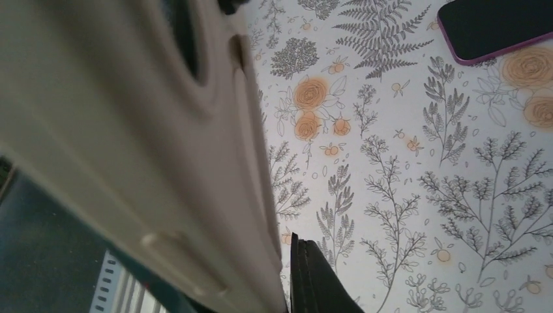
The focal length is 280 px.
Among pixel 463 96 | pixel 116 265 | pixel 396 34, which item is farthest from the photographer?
pixel 116 265

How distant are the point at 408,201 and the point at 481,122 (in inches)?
3.58

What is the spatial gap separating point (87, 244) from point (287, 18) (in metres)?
0.42

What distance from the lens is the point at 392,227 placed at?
0.793 ft

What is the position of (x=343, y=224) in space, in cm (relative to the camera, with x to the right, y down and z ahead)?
(6.2, 6.1, 26.0)

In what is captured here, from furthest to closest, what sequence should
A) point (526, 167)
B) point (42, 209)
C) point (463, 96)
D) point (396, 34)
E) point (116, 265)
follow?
point (42, 209), point (116, 265), point (396, 34), point (463, 96), point (526, 167)

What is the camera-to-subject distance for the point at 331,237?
0.26 m

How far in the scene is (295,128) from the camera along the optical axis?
12.34 inches

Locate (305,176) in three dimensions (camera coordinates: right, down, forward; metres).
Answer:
(0.029, 0.018, 0.291)

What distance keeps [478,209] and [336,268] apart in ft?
0.41

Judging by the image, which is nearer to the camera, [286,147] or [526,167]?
[526,167]

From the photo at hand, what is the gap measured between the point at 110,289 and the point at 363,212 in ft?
1.09

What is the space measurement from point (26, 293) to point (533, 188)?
2.109 ft

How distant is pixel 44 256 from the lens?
43.5 centimetres

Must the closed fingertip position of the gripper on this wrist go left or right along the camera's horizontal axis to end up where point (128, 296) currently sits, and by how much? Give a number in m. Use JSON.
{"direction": "left", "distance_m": 0.186}

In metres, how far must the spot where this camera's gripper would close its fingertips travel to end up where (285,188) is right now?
0.20

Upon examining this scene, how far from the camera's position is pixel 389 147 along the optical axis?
0.26 m

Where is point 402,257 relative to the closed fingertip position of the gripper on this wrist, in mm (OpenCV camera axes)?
(102, 48, 137)

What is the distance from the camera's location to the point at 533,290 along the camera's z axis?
19.2 cm

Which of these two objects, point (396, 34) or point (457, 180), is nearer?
point (457, 180)

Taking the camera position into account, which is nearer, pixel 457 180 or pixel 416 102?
pixel 457 180

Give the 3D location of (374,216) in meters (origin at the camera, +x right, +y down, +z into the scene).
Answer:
(0.087, 0.051, 0.251)

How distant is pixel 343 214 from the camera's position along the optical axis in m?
0.26

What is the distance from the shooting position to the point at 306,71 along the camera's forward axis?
1.081ft

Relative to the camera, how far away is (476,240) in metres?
0.21

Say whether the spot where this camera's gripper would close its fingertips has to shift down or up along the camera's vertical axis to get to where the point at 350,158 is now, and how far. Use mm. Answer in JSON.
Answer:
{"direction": "up", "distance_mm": 35}

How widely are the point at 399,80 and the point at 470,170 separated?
107 millimetres
